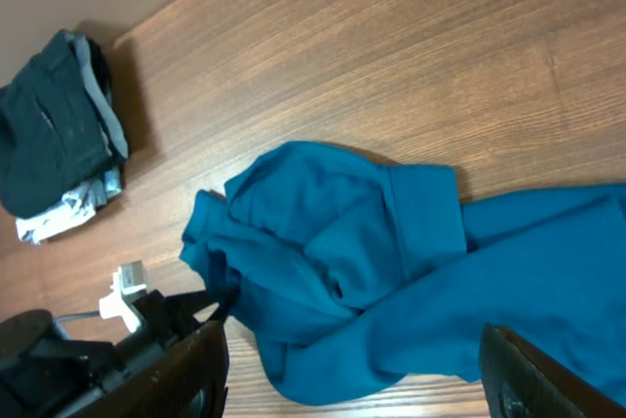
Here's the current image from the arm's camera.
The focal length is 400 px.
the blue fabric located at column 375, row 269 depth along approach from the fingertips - 11.3 in
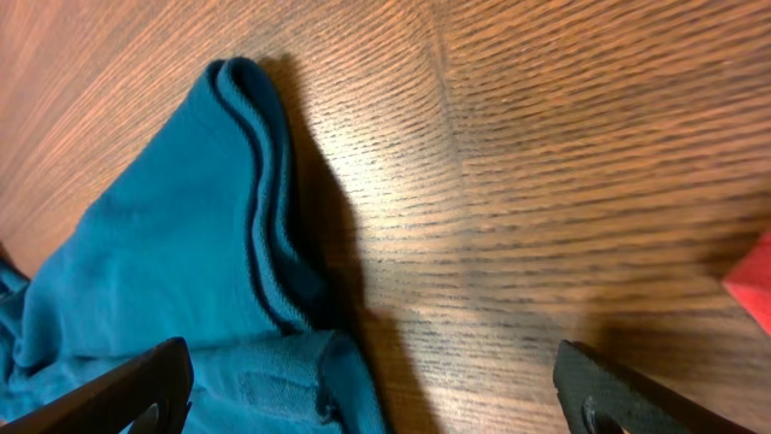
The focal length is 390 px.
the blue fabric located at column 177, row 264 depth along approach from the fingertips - 3.7 in
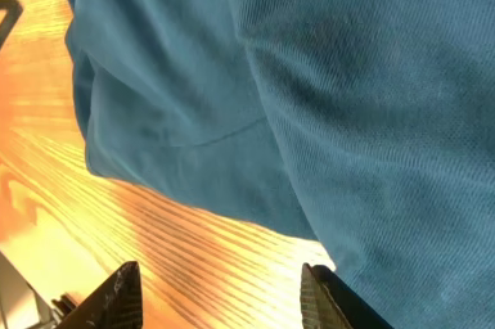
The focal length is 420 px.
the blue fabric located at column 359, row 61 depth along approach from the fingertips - 3.9 in
